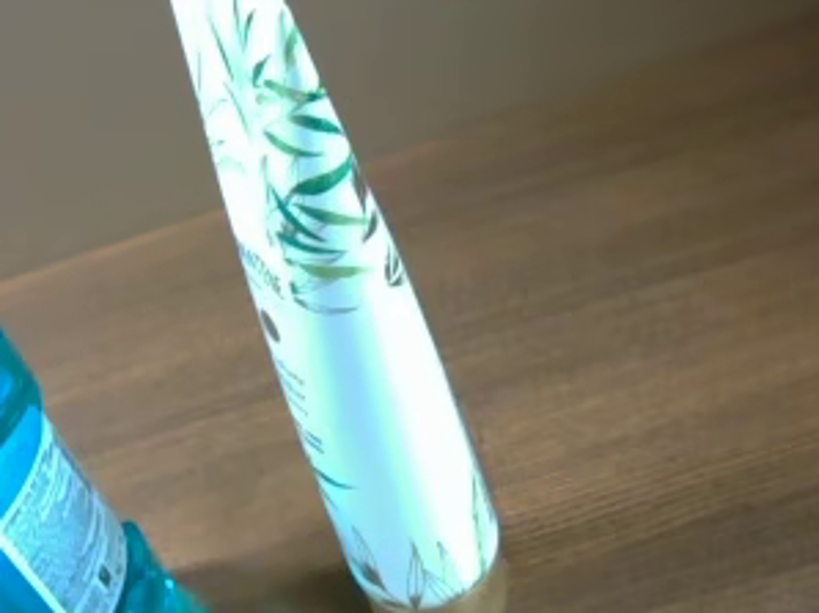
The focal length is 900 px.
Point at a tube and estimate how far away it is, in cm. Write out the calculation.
Pixel: (339, 314)
Edge pixels: (259, 308), (398, 256)
Size in the image = √((398 - 259)² + (308 - 256)²) = 148 px
Real size ≈ 3.6 cm
Depth = focal length × real size / size in the image = 900 × 3.6 / 148 = 21.9 cm
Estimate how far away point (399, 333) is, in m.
0.220
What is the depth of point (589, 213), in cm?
48.4
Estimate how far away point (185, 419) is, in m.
0.429
